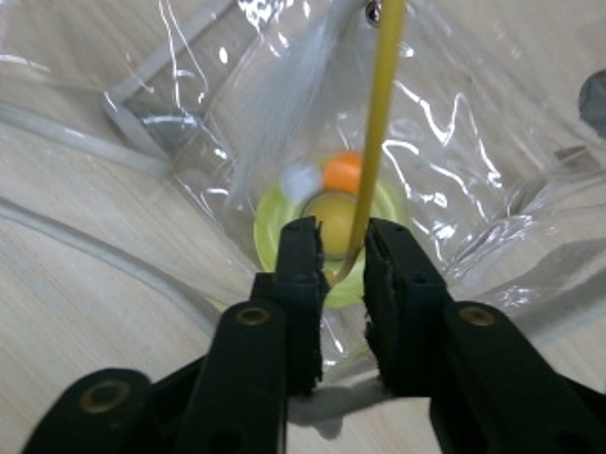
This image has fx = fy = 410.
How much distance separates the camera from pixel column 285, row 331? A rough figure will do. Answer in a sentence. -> The distance from the camera to pixel column 285, row 331 is 7 cm.
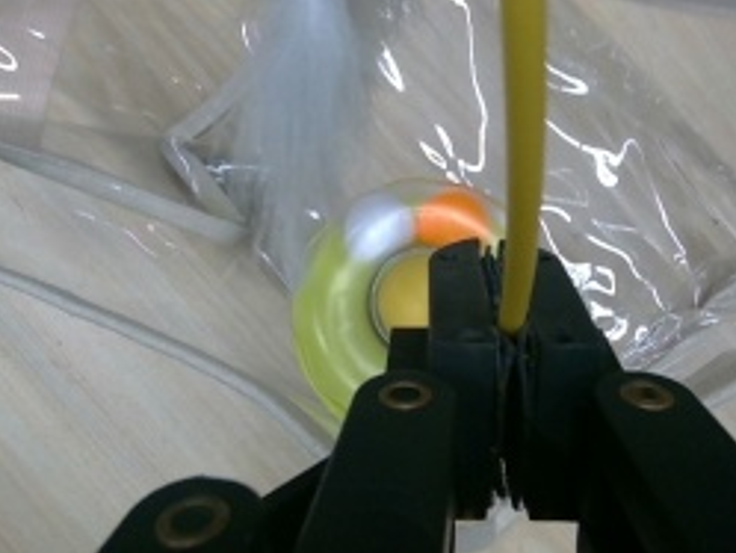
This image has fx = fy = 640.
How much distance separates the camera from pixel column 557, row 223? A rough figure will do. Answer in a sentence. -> The distance from the camera to pixel column 557, row 223 is 32 cm.
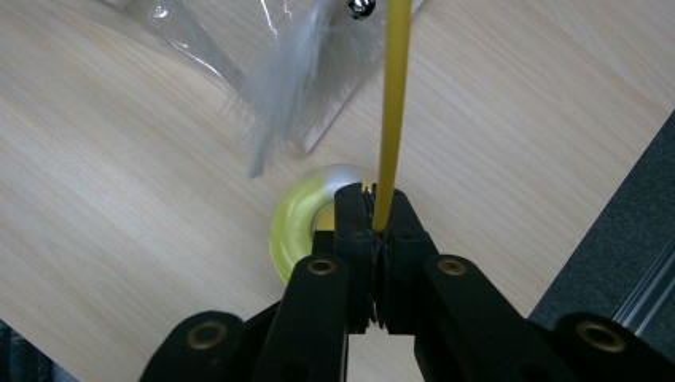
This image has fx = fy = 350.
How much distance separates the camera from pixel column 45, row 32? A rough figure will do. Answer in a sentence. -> The distance from the camera to pixel column 45, row 32 is 28 cm.
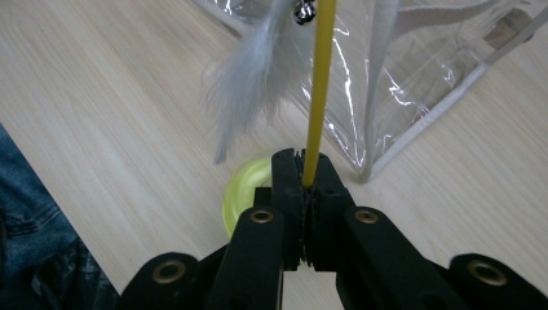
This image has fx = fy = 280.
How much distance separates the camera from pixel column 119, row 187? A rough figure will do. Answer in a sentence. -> The distance from the camera to pixel column 119, row 187 is 27 cm.
